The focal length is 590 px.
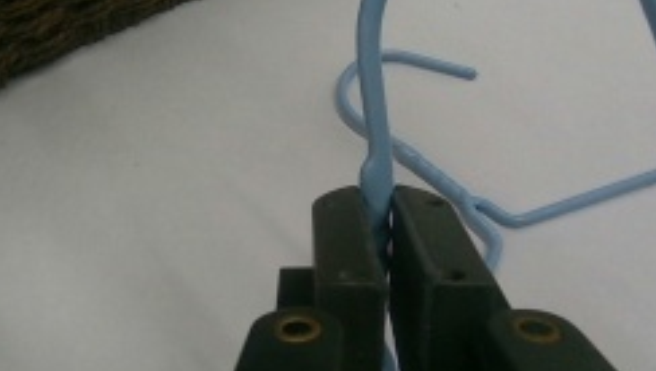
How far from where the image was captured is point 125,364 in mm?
194

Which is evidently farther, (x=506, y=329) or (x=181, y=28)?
(x=181, y=28)

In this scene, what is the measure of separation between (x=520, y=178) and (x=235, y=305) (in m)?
0.121

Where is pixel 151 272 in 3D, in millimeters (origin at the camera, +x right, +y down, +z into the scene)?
(-64, 32, 211)

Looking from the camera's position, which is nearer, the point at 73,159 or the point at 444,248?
the point at 444,248

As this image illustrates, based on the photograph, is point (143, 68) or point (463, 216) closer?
point (463, 216)

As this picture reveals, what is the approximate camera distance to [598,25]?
10.98 inches

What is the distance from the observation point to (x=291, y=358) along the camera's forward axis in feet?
0.212

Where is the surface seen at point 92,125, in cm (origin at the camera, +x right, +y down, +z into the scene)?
(-9.9, -2.5, 24.6)

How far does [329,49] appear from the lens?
0.886 feet

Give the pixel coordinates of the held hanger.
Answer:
(385, 143)

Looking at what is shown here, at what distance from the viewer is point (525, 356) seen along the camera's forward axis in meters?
0.065

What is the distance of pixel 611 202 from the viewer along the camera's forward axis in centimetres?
22.8

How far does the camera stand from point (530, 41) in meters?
0.273

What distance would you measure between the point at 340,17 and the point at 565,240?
144 millimetres

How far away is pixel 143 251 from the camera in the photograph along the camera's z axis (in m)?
0.216

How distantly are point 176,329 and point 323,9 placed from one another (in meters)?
0.165

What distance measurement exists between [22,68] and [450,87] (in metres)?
0.186
